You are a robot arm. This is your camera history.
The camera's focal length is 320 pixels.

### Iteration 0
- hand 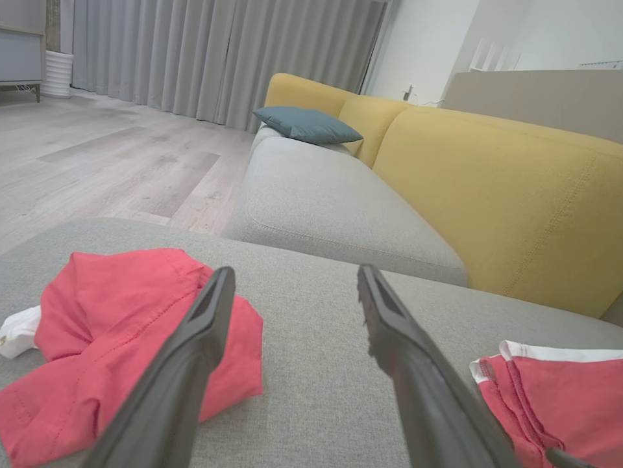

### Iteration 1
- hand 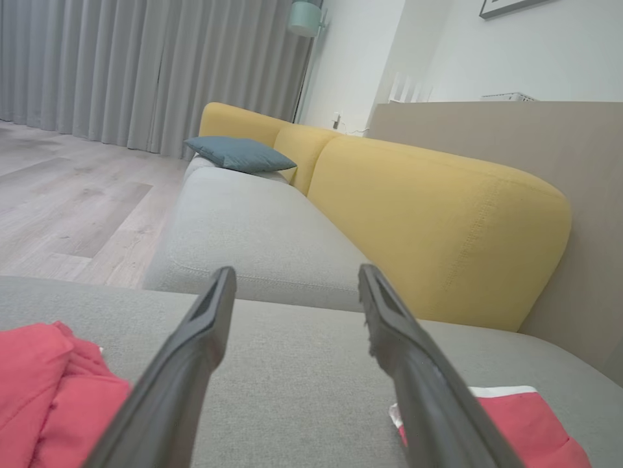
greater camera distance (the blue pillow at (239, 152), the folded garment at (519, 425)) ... The blue pillow.
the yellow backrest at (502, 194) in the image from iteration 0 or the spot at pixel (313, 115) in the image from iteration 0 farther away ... The spot at pixel (313, 115) in the image from iteration 0.
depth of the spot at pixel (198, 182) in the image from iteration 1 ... 4ft.
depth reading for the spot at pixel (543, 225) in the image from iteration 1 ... 2ft.
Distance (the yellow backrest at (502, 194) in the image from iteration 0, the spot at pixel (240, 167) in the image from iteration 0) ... 6ft.
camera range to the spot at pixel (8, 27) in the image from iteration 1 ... 9ft.
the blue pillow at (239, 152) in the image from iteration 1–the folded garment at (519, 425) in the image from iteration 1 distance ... 5ft.
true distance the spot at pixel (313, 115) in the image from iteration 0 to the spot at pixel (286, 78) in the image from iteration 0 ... 4ft.
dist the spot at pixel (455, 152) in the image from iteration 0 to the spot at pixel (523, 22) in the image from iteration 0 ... 4ft.
